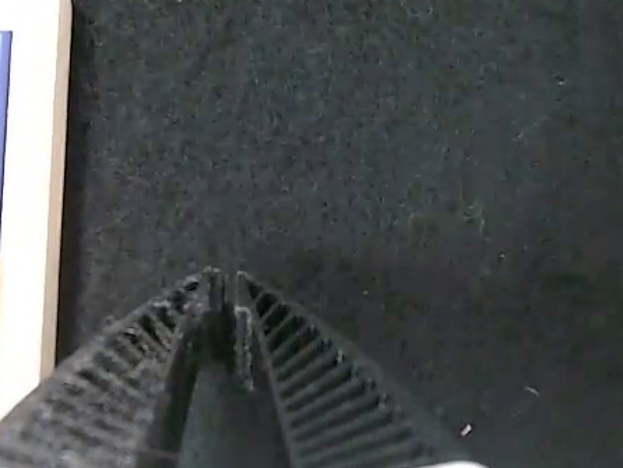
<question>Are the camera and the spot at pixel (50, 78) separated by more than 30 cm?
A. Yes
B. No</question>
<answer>B</answer>
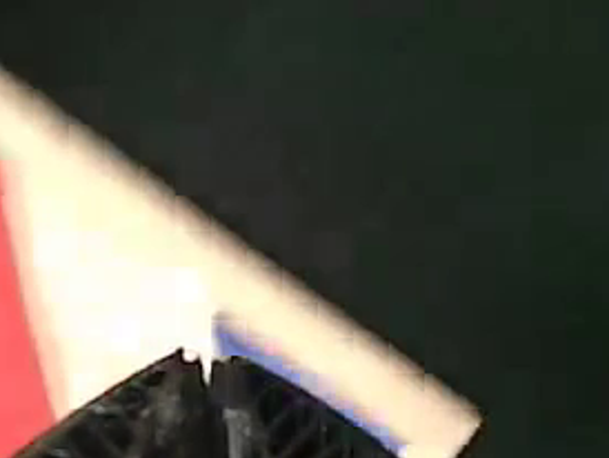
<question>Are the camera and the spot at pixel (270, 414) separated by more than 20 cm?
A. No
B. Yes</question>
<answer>A</answer>
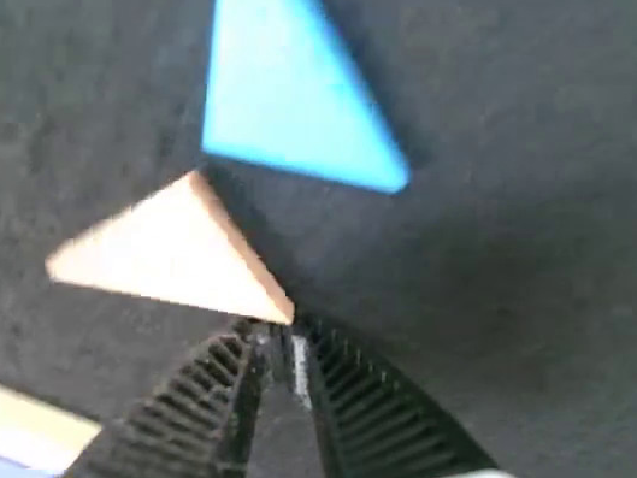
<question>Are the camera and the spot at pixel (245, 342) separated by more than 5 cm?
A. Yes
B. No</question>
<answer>A</answer>
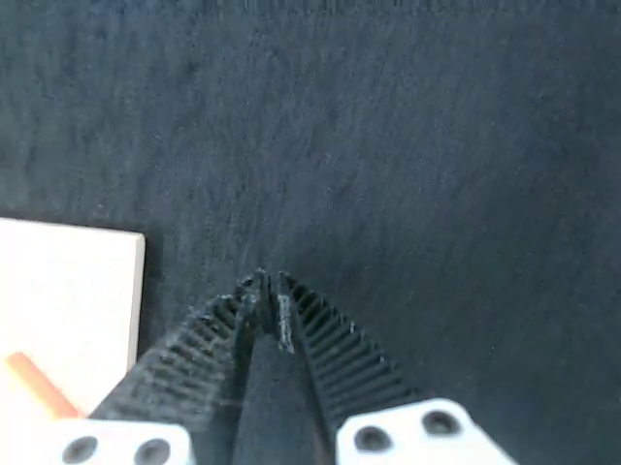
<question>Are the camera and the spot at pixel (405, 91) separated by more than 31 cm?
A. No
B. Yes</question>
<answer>A</answer>
